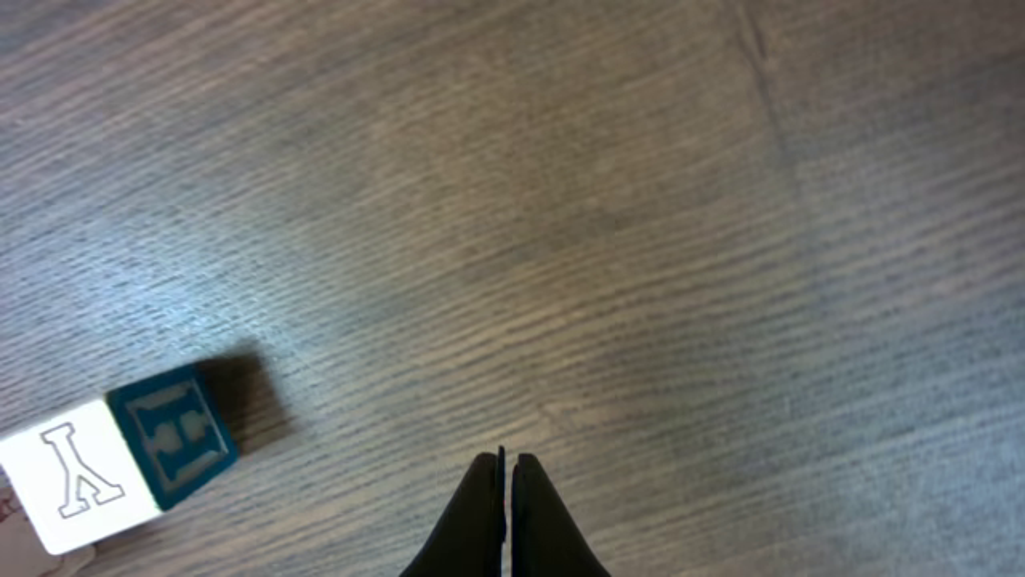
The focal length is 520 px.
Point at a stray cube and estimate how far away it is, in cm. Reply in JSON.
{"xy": [116, 457], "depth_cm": 11.1}
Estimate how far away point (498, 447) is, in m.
0.127
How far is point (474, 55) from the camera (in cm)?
12.5
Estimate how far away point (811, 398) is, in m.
0.128
